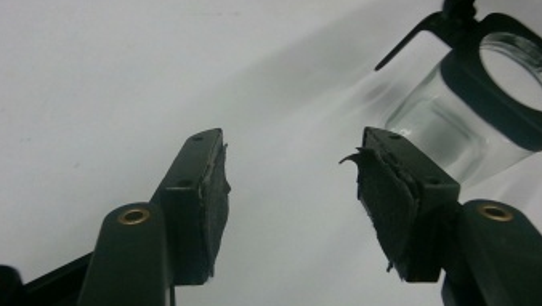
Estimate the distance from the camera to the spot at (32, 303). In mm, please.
64 mm
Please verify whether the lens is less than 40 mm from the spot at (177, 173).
No
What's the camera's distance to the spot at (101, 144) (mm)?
206 mm
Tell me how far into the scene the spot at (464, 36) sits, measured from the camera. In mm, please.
202 mm
